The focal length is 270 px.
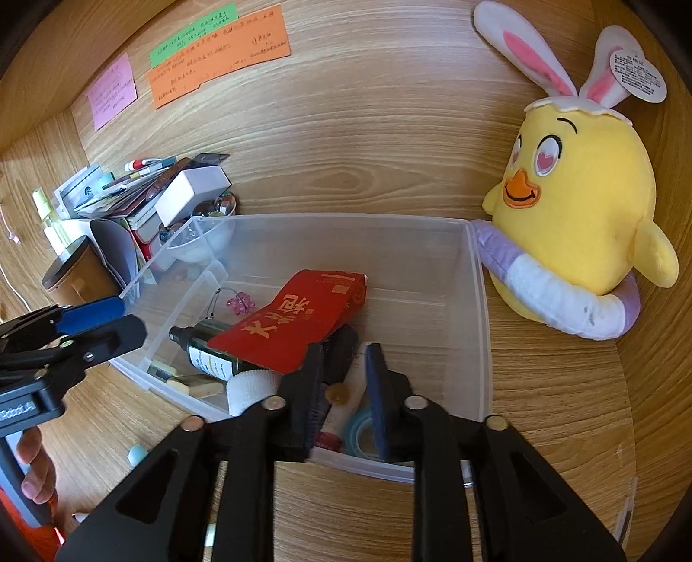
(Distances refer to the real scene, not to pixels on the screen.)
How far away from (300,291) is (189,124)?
27.3 cm

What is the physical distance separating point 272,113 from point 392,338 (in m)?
0.255

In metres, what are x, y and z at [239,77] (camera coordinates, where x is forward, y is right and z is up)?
(0.206, -0.109, 0.227)

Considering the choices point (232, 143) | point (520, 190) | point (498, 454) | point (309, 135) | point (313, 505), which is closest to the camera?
point (498, 454)

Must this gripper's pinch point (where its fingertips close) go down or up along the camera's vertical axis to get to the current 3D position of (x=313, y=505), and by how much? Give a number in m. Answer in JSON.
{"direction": "down", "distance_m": 0.095}

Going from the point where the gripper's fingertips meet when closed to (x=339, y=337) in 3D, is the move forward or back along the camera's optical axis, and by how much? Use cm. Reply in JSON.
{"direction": "forward", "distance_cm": 4.2}

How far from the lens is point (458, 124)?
204 mm

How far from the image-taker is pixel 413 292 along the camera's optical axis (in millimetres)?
223

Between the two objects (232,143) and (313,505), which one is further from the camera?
(232,143)

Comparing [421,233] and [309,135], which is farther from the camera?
[309,135]

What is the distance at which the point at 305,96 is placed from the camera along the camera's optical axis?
21.7 centimetres

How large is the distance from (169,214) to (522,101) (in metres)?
0.399

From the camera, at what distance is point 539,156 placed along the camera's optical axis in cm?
12.0

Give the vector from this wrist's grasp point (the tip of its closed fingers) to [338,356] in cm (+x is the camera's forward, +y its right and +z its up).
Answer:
(3.7, -0.2, -0.8)

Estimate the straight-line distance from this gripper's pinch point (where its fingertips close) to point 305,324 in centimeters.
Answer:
4.1

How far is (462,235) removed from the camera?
171 mm

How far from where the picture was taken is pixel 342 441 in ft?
0.445

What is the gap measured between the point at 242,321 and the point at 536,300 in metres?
0.173

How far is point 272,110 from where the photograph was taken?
0.234 m

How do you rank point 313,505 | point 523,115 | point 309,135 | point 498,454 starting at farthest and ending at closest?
point 309,135 > point 523,115 > point 313,505 > point 498,454

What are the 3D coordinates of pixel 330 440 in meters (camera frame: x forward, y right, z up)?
(0.135, -0.006, -0.088)

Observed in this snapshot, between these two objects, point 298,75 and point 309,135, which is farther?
point 309,135

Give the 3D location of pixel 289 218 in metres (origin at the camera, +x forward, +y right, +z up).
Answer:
(0.206, -0.041, 0.055)

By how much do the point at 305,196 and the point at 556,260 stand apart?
26.5 centimetres

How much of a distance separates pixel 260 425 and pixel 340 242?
163 millimetres

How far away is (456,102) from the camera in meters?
0.189

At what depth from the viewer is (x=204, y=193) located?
26.5cm
